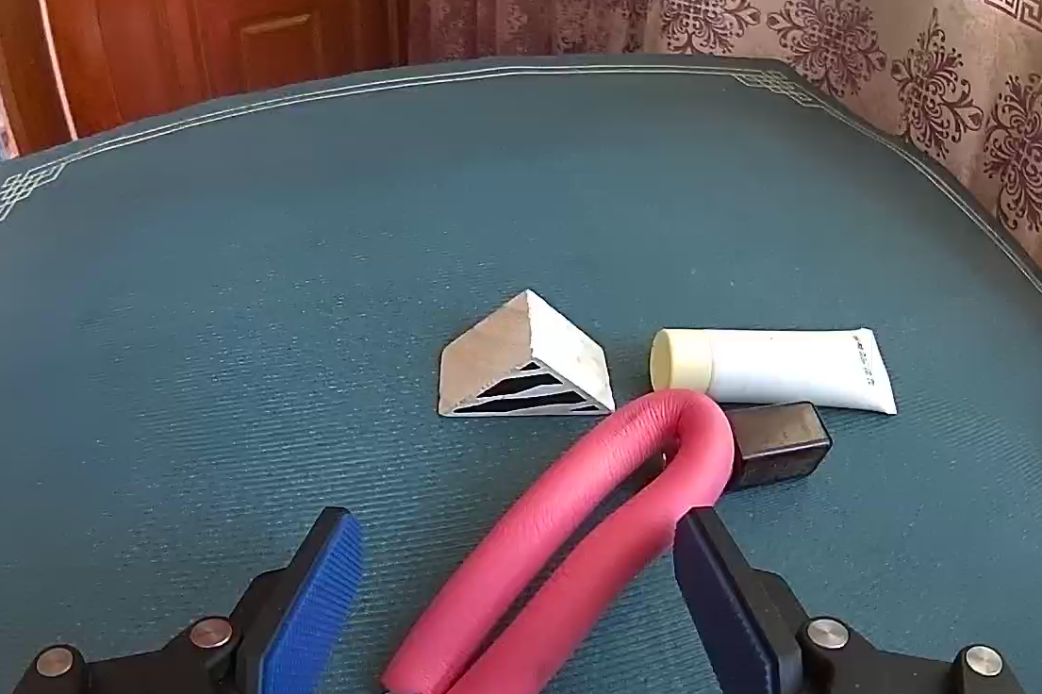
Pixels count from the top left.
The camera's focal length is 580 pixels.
Input: For the small dark brown box at (779, 440) to come late in a sideways sweep across the picture, which side should the sweep start on, right or left?
Output: left
Input: Which of the folded pink foam tube at (599, 590) or the white triangular block at (524, 360) survives longer if the picture is cropped downward from its top?
Output: the folded pink foam tube
Input: If a reach ended at the white squeeze tube at (788, 365) instead of the white triangular block at (524, 360), which way must the arm go to fix it, right or left?
Output: left
Input: If the white squeeze tube at (788, 365) is towed to the right on screen, is it being pulled toward the white triangular block at (524, 360)?
Output: no
